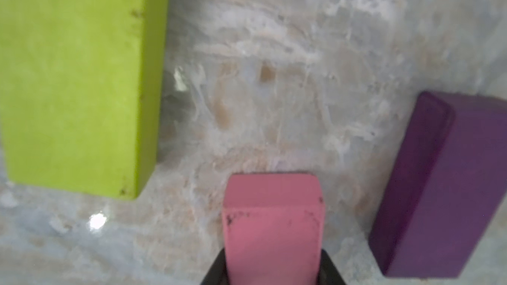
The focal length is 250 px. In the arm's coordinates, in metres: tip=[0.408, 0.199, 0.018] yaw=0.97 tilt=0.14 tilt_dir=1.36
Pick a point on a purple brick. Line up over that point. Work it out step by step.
Purple brick: pixel (471, 136)
Spot straight below the gripper: (278, 261)
Error right in the picture ≈ 0.051 m
Error up in the picture ≈ 0.052 m
Picture right, in the arm's axes = (cos(yaw), sin(yaw)) = (cos(0.97), sin(0.97)) = (0.565, 0.825)
Picture up, in the arm's axes = (-sin(yaw), cos(yaw)) = (-0.825, 0.565)
Move = error right × picture right + error up × picture up = 0.051 × (0.565, 0.825) + 0.052 × (-0.825, 0.565) = (-0.014, 0.071) m
New position = tip + move = (0.408, 0.199) + (-0.014, 0.071) = (0.394, 0.270) m
Distance to move = √((-0.014)² + 0.071²) = 0.072 m
Lined up already (within 0.02 m)? 0.072 ≥ 0.02, so no
